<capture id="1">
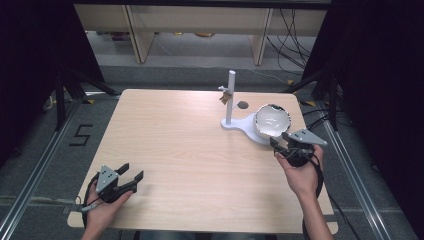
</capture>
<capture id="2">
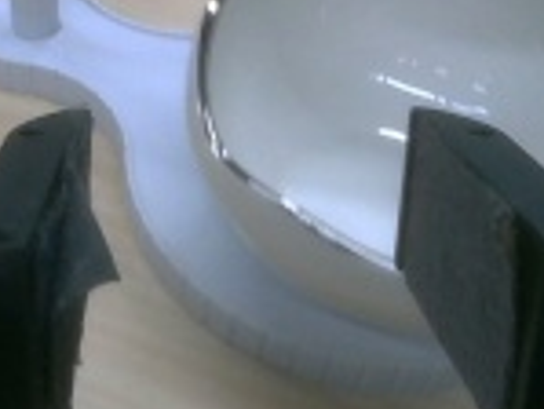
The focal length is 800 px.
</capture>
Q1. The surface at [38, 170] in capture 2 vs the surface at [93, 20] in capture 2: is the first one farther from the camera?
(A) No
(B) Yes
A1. A

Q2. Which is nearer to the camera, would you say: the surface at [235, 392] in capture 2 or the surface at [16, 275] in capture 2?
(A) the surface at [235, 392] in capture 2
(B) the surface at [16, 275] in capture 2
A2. B

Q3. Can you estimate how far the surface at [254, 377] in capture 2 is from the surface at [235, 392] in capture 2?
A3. 0.7 centimeters

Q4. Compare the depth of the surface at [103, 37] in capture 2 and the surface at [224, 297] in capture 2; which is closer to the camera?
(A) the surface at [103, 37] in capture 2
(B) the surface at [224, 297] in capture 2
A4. B

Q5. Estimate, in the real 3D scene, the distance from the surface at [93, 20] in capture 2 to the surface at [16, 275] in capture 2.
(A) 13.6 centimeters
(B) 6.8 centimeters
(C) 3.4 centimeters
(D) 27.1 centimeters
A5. D

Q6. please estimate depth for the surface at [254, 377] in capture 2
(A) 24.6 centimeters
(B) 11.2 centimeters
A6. A

